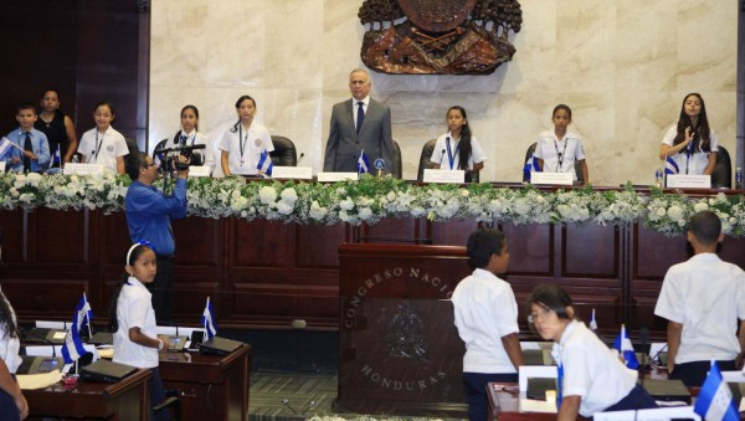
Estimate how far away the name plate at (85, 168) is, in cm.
927.3
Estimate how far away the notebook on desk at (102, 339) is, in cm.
650.4
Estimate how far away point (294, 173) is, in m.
9.250
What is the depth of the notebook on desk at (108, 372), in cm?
505.5
